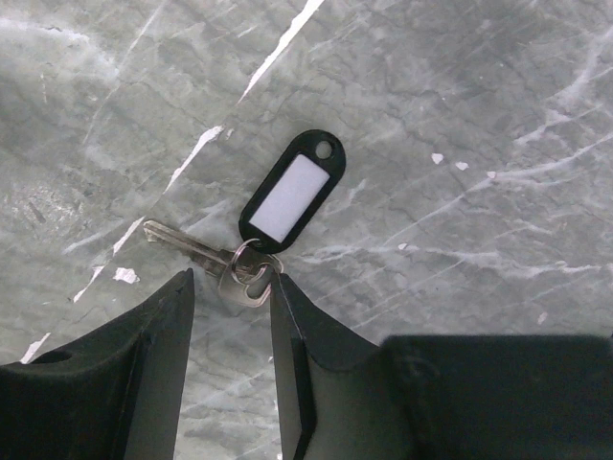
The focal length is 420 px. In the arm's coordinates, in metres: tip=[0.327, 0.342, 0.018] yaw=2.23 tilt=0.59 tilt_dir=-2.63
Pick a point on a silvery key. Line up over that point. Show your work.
Silvery key: pixel (204, 253)
Where the gripper would land: (231, 273)
Offset right in the picture ≈ -0.010 m
Offset up in the picture ≈ 0.008 m
Picture right, in the arm's axes = (cos(yaw), sin(yaw)) = (cos(2.23), sin(2.23)) = (-0.612, 0.790)
Picture up, in the arm's axes = (-sin(yaw), cos(yaw)) = (-0.790, -0.612)
Move = offset right × picture right + offset up × picture up = -0.010 × (-0.612, 0.790) + 0.008 × (-0.790, -0.612) = (0.000, -0.013) m
Goal = tip + move = (0.327, 0.342) + (0.000, -0.013) = (0.327, 0.329) m
Length of the move = √(0.000² + (-0.013)²) = 0.013 m
Lined up to begin with (within 0.02 m)? 0.013 < 0.02, so yes
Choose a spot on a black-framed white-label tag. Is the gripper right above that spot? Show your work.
Black-framed white-label tag: pixel (293, 196)
Where the gripper would land: (231, 273)
Offset right in the picture ≈ 0.022 m
Offset up in the picture ≈ 0.028 m
Picture right, in the arm's axes = (cos(yaw), sin(yaw)) = (cos(2.23), sin(2.23)) = (-0.612, 0.790)
Picture up, in the arm's axes = (-sin(yaw), cos(yaw)) = (-0.790, -0.612)
Move = offset right × picture right + offset up × picture up = 0.022 × (-0.612, 0.790) + 0.028 × (-0.790, -0.612) = (-0.036, 0.000) m
Goal = tip + move = (0.327, 0.342) + (-0.036, 0.000) = (0.291, 0.342) m
Length of the move = √((-0.036)² + 0.000²) = 0.036 m
Lined up (within 0.02 m)? 0.036 ≥ 0.02, so no
